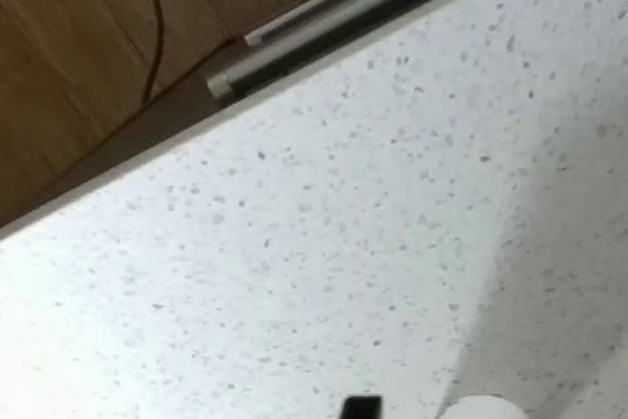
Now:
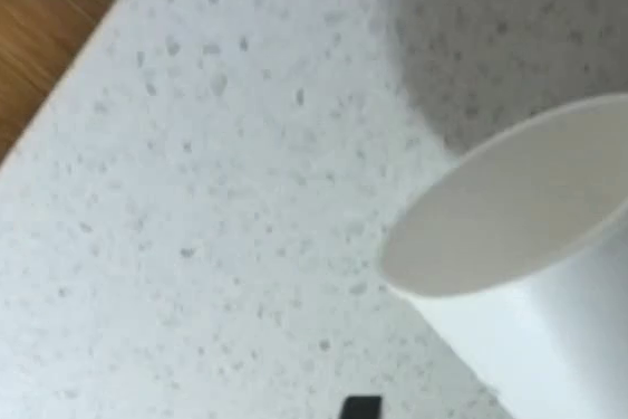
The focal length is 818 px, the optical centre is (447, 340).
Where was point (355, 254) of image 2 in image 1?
[270, 340]
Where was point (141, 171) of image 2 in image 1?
[144, 251]
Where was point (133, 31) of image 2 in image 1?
[171, 174]
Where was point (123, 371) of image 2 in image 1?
[82, 363]
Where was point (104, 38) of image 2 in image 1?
[149, 171]
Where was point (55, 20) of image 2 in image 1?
out of view
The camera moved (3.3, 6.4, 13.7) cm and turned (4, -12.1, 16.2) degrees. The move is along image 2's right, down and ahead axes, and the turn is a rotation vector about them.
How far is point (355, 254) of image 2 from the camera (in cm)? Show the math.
Match in image 1: (270, 340)
Lens distortion: small
With the camera's turn undone = (270, 340) rotated by (-4, 12.1, -16.2) degrees = (458, 421)
Parallax in y = 421 - 254 = 167 px
Pixels from centre = 421 - 340 = 81 px
Depth = (focal length * move down - pixels from centre * move ahead) / parallax = (818 * 6.4 - 81 * 13.7) / 167 = (5235.2 - 1109.7) / 167 = 4125.5 / 167 = 24.7 cm
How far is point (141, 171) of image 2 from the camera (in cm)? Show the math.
Match in image 1: (144, 251)
Lens distortion: small
With the camera's turn undone = (144, 251) rotated by (-4, 12.1, -16.2) degrees = (323, 371)
Parallax in y = 371 - 171 = 200 px
Pixels from centre = 371 - 340 = 31 px
Depth = (focal length * move down - pixels from centre * move ahead) / parallax = (818 * 6.4 - 31 * 13.7) / 200 = (5235.2 - 424.7) / 200 = 4810.5 / 200 = 24.1 cm
